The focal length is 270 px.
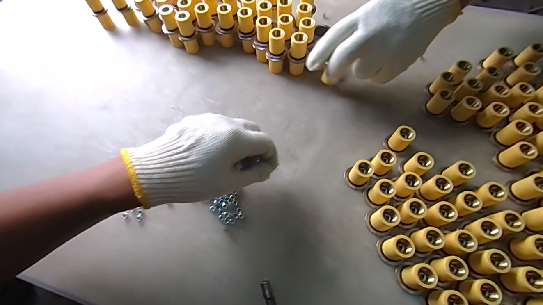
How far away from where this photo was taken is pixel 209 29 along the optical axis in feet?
1.416

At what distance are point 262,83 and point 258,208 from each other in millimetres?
198

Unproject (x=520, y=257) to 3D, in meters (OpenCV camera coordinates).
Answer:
(0.265, 0.112, 0.303)

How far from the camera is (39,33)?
1.636ft

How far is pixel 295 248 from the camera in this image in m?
0.300

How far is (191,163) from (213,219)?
110mm

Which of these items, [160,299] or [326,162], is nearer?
[160,299]

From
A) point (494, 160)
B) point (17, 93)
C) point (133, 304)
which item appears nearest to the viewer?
point (133, 304)

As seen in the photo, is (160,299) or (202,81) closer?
(160,299)

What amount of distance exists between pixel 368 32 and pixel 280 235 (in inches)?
9.80

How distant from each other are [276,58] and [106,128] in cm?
26.6

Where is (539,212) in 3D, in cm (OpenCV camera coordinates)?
(28.4, 6.4, 30.4)

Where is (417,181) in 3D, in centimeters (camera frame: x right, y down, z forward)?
(16.4, 3.3, 31.4)

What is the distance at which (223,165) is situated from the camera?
0.248 meters

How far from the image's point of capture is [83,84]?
419mm

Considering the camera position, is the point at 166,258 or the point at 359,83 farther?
the point at 359,83

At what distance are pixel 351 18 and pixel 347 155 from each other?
0.544 ft

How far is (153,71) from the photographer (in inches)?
16.85

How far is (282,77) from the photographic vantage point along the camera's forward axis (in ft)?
1.388

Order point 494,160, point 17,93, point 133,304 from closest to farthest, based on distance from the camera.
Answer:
point 133,304, point 494,160, point 17,93

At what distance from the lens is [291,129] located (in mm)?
379

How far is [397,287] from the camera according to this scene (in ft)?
0.956

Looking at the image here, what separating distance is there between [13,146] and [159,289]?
30.2 centimetres
